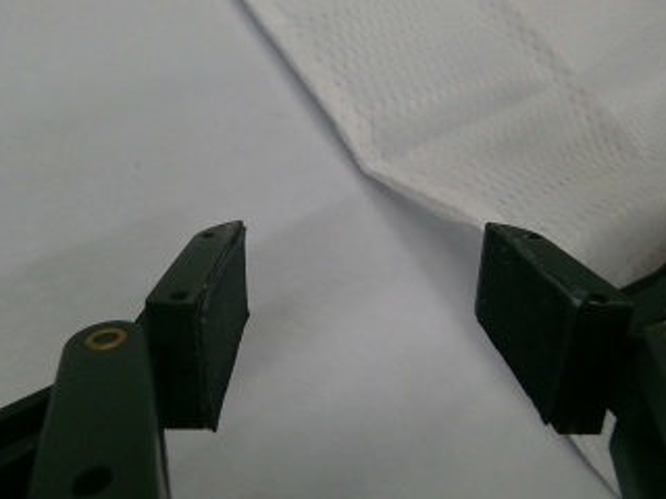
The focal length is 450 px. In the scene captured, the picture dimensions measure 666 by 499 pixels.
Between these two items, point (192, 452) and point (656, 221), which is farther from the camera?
point (656, 221)

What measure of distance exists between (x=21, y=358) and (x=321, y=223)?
0.329ft

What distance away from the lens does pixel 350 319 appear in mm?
153

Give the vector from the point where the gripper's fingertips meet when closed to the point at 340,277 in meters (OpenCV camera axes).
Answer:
(-0.004, 0.003, 0.045)

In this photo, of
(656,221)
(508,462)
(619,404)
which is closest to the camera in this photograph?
(619,404)

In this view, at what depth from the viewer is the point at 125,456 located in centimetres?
4.7

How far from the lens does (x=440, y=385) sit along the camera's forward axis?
15.4 cm

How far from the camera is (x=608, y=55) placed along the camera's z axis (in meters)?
0.260

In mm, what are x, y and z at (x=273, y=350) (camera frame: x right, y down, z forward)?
(-19, 32, 141)

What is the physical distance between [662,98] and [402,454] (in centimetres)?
25.4

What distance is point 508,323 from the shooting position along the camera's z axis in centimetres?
9.4

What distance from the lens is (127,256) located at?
0.453ft

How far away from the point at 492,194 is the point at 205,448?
145 mm

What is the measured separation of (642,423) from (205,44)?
184 millimetres

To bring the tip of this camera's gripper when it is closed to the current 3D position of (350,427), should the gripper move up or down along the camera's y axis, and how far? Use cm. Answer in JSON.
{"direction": "down", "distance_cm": 4.8}

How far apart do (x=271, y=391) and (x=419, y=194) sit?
3.66 inches

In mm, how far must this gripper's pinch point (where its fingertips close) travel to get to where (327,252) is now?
48

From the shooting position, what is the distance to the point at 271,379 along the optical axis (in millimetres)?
137

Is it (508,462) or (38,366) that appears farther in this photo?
(508,462)

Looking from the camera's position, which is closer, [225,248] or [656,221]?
[225,248]

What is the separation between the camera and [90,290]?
0.131 m

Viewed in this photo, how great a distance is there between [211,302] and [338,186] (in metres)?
0.105

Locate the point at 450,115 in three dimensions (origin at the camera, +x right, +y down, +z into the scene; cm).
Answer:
(5.2, -5.9, 20.0)

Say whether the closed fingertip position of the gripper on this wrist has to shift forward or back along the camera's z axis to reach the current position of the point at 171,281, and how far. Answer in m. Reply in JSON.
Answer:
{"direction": "back", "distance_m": 0.036}

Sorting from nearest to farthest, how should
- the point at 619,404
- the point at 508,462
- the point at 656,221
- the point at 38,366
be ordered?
the point at 619,404
the point at 38,366
the point at 508,462
the point at 656,221

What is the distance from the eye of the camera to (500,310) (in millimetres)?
97

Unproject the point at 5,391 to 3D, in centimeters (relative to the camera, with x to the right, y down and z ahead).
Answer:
(-8.7, 3.8, 11.5)
